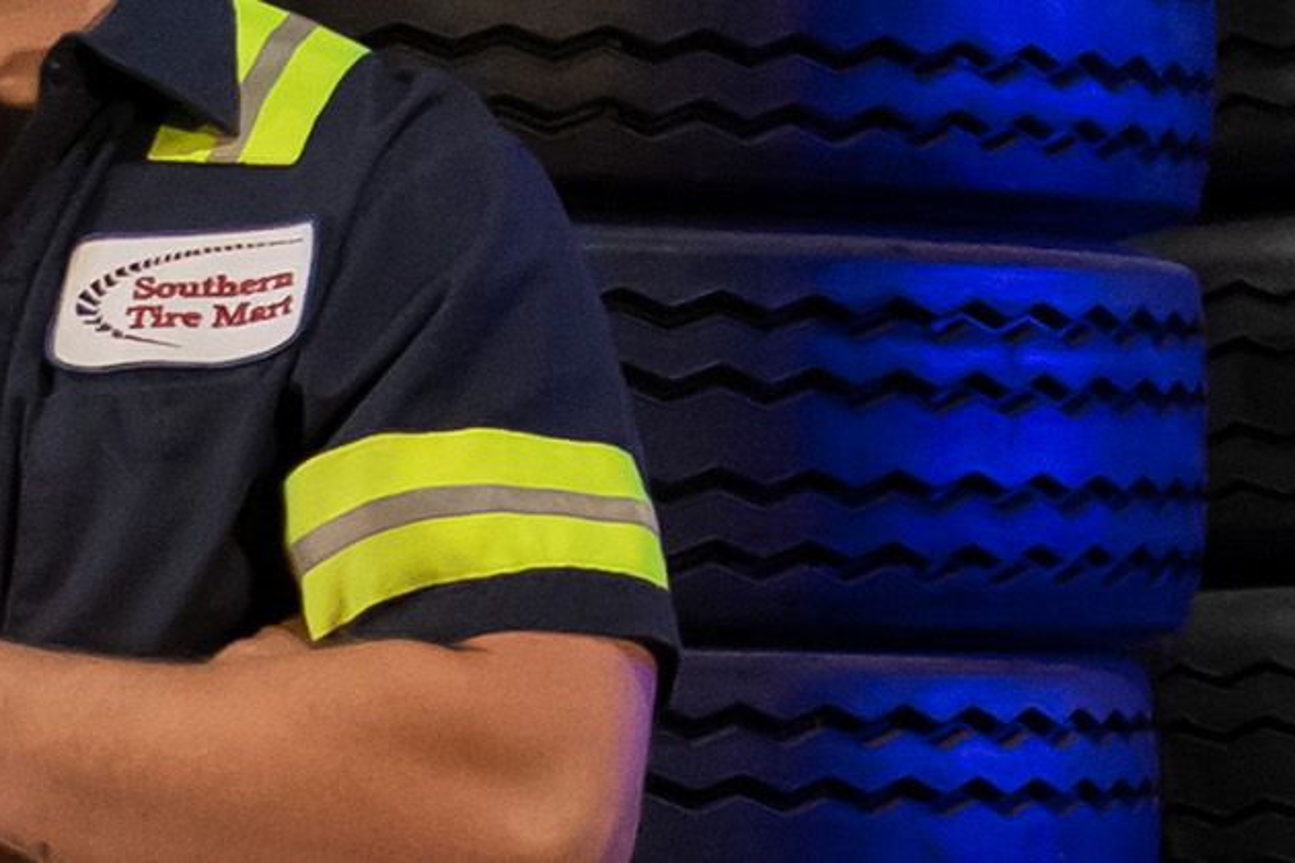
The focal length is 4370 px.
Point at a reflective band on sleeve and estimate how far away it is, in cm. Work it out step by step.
Pixel: (459, 518)
Edge pixels: (288, 533), (648, 502)
Span in the image = √((648 - 288)² + (533 - 502)²) = 361 px
Actual span ≈ 15.0 cm
Depth = focal length × actual span / span in the image = 4370 × 15.0 / 361 = 181.6 cm
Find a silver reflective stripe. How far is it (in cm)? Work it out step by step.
Pixel: (459, 506)
Edge pixels: (288, 545), (656, 506)
Span in the image = √((656 - 288)² + (545 - 506)²) = 370 px
Actual span ≈ 15.4 cm
Depth = focal length × actual span / span in the image = 4370 × 15.4 / 370 = 181.9 cm
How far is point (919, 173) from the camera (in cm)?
235.2
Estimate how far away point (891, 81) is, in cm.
232.2
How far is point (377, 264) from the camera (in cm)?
187.5
